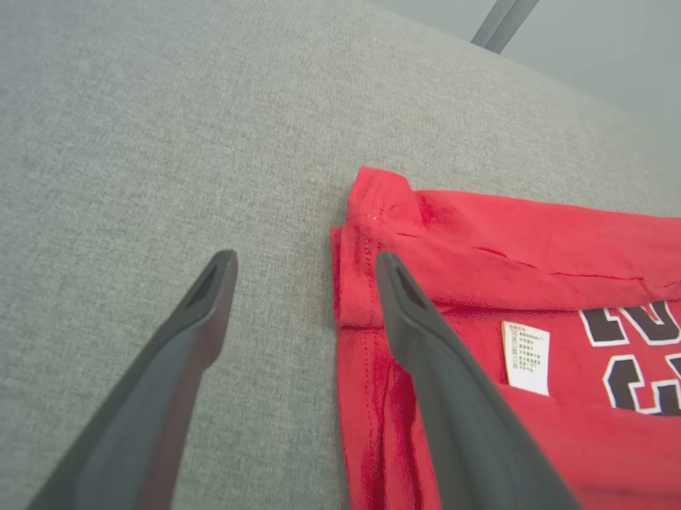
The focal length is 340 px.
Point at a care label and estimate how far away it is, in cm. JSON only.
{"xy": [526, 341], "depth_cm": 16.8}
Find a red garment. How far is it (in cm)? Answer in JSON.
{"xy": [519, 261], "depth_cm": 18.3}
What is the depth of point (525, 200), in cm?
21.1
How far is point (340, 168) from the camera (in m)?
0.20
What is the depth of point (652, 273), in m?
0.21
